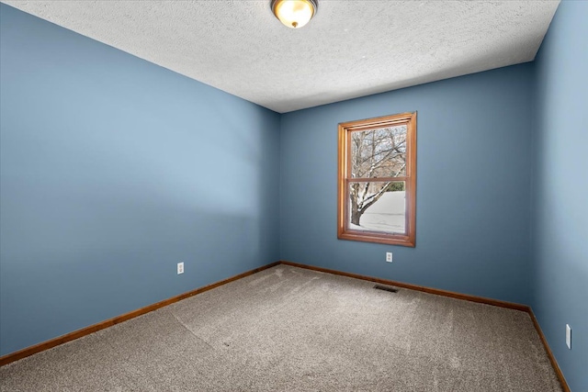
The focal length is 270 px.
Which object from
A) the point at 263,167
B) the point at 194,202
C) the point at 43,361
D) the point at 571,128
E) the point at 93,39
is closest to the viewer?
the point at 571,128

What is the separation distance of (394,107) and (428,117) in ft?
1.39

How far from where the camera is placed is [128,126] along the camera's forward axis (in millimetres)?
2514

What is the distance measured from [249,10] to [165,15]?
2.02 feet

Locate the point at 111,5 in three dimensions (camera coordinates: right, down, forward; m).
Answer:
(-1.25, -1.30, 1.87)

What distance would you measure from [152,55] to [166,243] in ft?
6.02

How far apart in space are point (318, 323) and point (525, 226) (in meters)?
2.21

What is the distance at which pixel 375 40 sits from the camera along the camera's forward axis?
90.0 inches

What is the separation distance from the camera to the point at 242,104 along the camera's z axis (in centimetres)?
371

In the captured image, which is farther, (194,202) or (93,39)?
(194,202)

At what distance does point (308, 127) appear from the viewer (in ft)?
13.5

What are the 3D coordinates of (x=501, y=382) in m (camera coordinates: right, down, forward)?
(1.26, 1.13, 1.65)

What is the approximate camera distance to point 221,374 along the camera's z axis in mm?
1733

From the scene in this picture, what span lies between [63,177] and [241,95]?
7.16ft

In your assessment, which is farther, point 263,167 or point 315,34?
point 263,167

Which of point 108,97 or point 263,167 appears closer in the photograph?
point 108,97

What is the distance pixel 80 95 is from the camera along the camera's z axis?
220 centimetres

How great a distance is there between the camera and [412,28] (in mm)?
2121

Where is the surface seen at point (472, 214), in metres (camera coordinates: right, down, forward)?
(1.90, 0.20, 2.90)

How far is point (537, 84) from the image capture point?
2453mm

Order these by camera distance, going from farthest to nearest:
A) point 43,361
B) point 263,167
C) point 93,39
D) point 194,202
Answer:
point 263,167 > point 194,202 > point 93,39 > point 43,361

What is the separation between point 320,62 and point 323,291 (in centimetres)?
249

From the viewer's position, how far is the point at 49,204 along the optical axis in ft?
6.70
